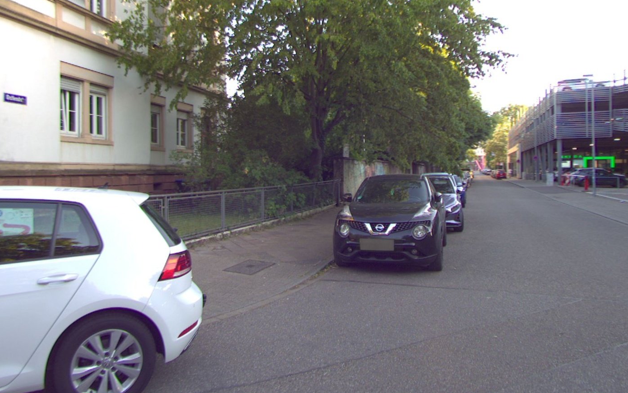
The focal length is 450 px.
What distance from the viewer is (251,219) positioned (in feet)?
38.5

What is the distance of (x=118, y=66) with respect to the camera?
1337 cm

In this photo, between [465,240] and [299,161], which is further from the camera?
[299,161]

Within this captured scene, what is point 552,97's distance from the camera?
4512 cm

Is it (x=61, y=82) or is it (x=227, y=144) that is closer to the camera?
(x=61, y=82)

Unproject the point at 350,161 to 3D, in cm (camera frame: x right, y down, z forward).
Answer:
(164, -152, 2050)

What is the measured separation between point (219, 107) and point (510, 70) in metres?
10.1

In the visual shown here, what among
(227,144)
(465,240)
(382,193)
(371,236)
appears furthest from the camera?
(227,144)

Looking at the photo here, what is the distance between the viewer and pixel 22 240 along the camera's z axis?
155 inches

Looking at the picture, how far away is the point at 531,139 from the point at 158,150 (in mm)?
60958

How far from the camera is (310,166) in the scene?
1714cm

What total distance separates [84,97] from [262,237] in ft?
30.1

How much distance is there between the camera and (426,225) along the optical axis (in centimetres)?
701

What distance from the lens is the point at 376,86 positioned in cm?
1471

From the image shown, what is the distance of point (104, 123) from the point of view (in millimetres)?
13202

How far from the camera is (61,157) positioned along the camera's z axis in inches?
448

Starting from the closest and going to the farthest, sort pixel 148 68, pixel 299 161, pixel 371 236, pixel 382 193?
pixel 371 236
pixel 382 193
pixel 148 68
pixel 299 161

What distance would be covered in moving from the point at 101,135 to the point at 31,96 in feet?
9.17

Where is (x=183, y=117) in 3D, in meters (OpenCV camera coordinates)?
(-5.51, -3.21, 18.52)

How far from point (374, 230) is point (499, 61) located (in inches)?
422

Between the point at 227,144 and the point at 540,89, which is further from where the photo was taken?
the point at 540,89

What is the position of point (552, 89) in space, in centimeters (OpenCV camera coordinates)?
(2377, -1031, 4509)

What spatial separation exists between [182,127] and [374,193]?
12135mm
